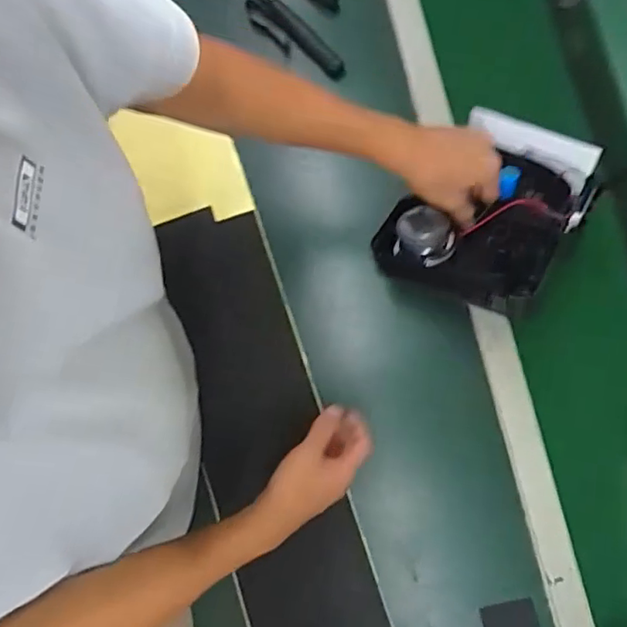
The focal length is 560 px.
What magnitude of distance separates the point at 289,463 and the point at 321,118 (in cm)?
32.4

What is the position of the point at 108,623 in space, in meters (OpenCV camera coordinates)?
(-0.143, 0.222, 0.437)

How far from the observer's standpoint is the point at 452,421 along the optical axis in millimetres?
687

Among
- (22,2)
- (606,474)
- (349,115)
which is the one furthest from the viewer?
(606,474)

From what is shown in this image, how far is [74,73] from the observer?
285mm

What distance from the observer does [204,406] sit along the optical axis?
68.7 centimetres

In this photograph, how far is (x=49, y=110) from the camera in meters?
0.278

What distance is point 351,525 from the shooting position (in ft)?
2.170

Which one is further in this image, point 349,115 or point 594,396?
point 594,396

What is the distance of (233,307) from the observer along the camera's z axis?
2.288 feet

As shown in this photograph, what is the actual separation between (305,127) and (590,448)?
494mm

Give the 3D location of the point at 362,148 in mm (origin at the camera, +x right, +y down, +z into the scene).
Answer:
(47, -146, 481)

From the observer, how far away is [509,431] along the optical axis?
0.660m

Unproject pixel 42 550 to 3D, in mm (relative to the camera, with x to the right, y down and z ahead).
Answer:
(-144, 128, 333)

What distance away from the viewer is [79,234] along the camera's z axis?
0.322 metres

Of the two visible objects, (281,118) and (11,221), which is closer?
(11,221)

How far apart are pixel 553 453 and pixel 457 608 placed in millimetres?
208

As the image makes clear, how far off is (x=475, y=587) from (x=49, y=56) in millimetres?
633

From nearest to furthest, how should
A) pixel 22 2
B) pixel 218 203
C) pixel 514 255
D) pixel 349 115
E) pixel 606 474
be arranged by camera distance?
pixel 22 2, pixel 349 115, pixel 514 255, pixel 606 474, pixel 218 203

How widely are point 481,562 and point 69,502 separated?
0.470 metres

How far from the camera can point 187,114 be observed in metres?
0.482

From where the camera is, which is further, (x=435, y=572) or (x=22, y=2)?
(x=435, y=572)

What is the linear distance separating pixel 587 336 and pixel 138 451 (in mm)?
518
